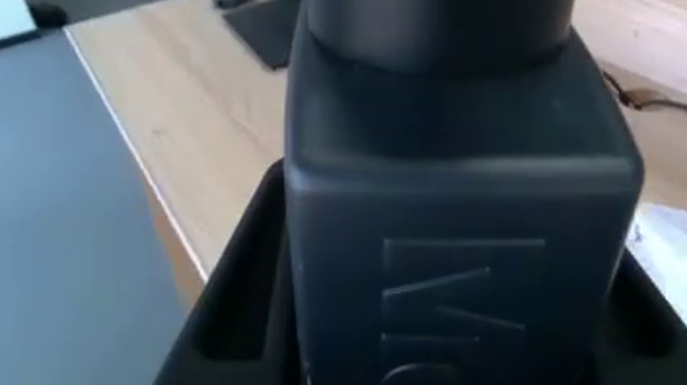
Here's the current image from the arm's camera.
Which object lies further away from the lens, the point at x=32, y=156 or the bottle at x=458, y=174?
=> the point at x=32, y=156
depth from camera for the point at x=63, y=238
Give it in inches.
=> about 77.6 inches
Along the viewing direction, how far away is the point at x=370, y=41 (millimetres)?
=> about 69 millimetres
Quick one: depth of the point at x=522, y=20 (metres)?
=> about 0.067 metres
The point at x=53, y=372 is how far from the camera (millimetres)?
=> about 1584 millimetres
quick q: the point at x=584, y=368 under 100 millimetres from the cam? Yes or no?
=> yes
